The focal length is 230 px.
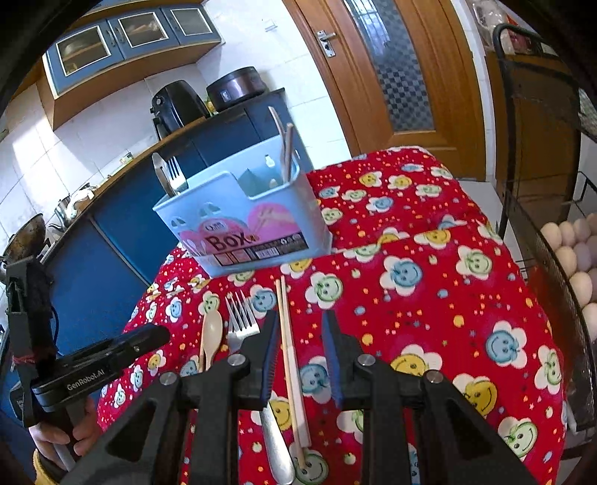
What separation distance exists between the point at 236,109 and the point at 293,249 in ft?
3.199

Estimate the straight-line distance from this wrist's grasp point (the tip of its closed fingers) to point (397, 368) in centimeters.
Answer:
8.1

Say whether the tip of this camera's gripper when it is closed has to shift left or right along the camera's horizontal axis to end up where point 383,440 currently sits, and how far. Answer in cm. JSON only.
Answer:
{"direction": "right", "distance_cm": 2.1}

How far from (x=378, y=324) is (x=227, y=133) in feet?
3.245

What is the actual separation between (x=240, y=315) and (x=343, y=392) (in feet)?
0.627

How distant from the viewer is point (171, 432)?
0.148ft

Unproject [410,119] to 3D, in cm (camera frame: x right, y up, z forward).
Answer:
(62.9, 78.9, 100.1)

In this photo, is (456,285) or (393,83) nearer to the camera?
(456,285)

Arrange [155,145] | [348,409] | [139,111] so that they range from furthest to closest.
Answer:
[139,111], [155,145], [348,409]

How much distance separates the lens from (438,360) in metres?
0.127

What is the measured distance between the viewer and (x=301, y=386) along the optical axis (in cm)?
16.2

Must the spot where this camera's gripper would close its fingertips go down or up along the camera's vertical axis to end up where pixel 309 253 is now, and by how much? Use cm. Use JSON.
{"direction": "up", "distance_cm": 4.3}

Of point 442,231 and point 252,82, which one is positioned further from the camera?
point 252,82

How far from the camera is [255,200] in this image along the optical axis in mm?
212

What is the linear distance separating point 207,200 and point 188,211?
0.036 m

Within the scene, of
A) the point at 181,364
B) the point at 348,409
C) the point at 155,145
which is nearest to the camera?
the point at 348,409

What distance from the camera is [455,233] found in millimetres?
191

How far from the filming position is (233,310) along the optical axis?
24.5 centimetres

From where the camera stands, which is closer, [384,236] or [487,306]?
[487,306]

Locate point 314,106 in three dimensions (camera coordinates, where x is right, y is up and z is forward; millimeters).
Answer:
(91, 930, 1165)

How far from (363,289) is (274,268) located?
111 millimetres

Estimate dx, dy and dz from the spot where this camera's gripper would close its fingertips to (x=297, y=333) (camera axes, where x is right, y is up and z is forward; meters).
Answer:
(-0.002, -0.031, 0.073)

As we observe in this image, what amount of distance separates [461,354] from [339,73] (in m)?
1.373

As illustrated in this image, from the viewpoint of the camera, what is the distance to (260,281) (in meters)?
0.262

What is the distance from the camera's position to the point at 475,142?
34.61 inches

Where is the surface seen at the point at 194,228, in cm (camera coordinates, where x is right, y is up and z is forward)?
(-12.4, 3.6, 25.0)

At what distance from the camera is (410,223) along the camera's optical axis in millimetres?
242
